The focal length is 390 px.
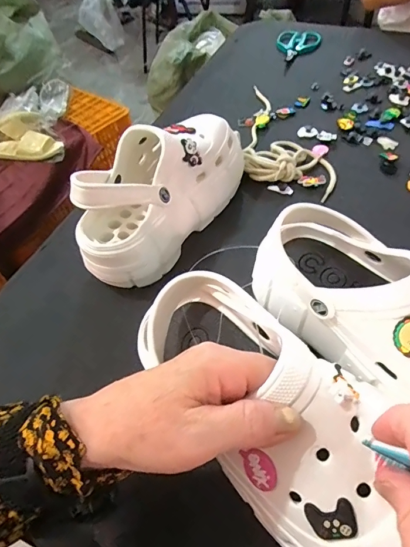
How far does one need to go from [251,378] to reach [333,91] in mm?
606

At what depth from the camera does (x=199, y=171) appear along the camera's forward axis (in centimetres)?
44.7

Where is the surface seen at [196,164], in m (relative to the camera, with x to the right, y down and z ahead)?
(-0.009, -0.120, 0.429)

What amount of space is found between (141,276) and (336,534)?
279 millimetres

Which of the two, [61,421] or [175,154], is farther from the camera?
[175,154]

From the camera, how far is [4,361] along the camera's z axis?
1.401 ft

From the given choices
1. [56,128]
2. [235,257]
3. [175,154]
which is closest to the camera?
[175,154]

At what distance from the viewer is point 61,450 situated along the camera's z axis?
7.78 inches

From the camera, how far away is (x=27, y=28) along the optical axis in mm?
1425

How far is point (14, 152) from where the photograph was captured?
1.295 metres

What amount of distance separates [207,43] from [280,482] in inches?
46.49

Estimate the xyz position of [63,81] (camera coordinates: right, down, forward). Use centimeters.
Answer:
(-52.6, -71.4, 145.6)

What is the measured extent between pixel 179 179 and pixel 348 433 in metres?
0.308

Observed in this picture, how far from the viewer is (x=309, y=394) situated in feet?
0.671

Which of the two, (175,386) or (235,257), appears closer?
(175,386)

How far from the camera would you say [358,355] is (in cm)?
29.5

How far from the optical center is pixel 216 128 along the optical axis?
1.515 ft

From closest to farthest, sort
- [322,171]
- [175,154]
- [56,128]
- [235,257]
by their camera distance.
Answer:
[175,154] → [235,257] → [322,171] → [56,128]

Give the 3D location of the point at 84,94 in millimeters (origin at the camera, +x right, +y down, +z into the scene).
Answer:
(-463, -690, 1508)

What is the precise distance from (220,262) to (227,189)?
0.097m

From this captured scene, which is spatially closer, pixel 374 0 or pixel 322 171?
pixel 322 171

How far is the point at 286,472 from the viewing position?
0.699 feet

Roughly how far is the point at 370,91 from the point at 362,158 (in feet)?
0.613
